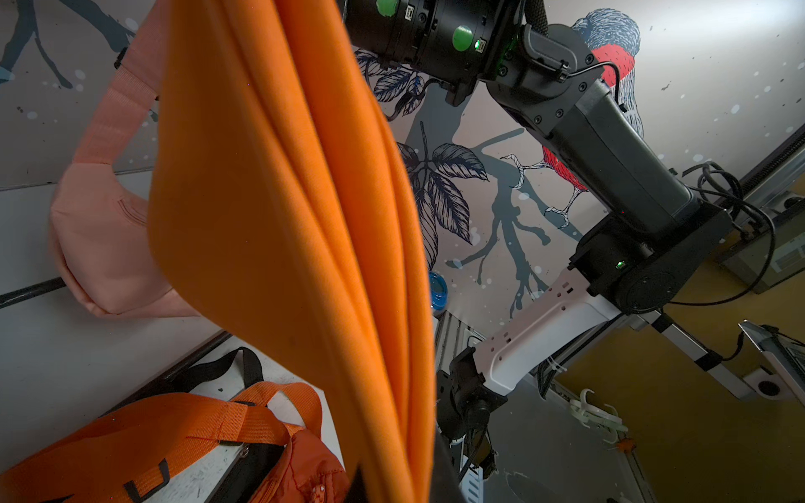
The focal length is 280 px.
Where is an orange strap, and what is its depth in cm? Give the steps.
Position in the image: (124, 455)
Edges: (142, 400), (169, 477)
Size in the image = sqrt((169 - 142)**2 + (477 - 400)**2) = 82 px
Actual size ~ 7.9 cm
Depth = focal length * actual size / size in the image = 280 * 7.9 / 82 = 27.0 cm
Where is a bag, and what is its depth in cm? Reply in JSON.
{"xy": [110, 273], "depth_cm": 33.1}
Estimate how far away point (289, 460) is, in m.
0.307
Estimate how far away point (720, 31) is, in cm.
44.6
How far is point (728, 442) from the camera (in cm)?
66.9
